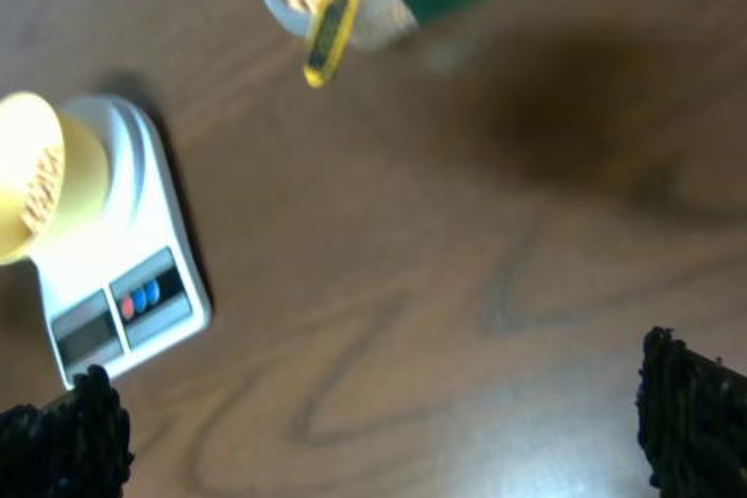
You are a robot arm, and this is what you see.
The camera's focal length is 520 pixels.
Tell me whether the jaws would still fall short of the scale at (x=123, y=295) once pushed 0.38 m along their axis.
=> No
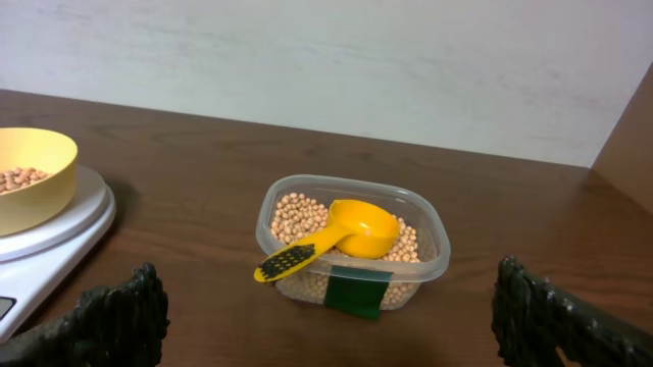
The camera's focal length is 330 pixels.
Tell me whether the jaws would still fall short of the scale at (x=42, y=251) once pushed 0.3 m along their axis.
=> No
